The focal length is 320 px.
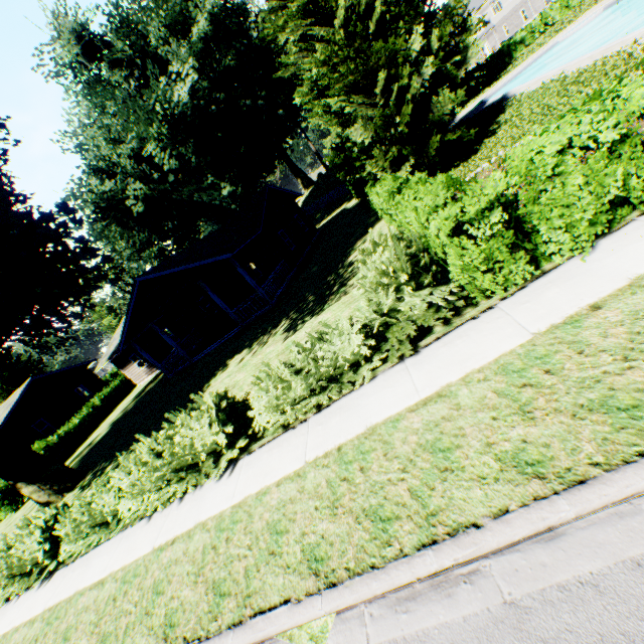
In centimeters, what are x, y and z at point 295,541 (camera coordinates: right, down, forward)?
(-36, 294, 430)

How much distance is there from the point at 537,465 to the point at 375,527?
1863mm

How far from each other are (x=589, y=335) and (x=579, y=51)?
32.1 meters

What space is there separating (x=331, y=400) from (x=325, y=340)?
1.23m

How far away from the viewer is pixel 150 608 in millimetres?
5184

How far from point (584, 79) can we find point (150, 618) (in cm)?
1986

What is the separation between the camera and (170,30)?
2573 centimetres

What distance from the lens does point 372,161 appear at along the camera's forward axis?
15.0m

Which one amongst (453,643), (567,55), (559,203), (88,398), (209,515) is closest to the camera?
(453,643)

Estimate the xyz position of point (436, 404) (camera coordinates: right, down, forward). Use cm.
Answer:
(161, 116, 454)

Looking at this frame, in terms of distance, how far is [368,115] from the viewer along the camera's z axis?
43.2 ft

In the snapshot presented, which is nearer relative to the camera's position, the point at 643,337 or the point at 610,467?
the point at 610,467

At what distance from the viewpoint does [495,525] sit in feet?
9.68

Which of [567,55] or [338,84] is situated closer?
[338,84]

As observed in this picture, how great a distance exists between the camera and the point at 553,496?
2.83 metres

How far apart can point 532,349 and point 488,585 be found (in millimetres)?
2703

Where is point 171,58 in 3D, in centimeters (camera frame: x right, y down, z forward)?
(-1128, -1973, 2414)

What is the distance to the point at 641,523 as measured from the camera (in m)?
2.45

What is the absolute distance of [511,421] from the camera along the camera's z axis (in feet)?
11.9

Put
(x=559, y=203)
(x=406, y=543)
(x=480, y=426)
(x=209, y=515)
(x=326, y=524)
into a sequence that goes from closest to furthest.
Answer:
1. (x=406, y=543)
2. (x=480, y=426)
3. (x=326, y=524)
4. (x=559, y=203)
5. (x=209, y=515)

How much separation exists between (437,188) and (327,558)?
664cm

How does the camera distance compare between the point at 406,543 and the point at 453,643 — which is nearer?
the point at 453,643

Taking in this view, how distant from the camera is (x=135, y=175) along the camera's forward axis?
92.5 feet
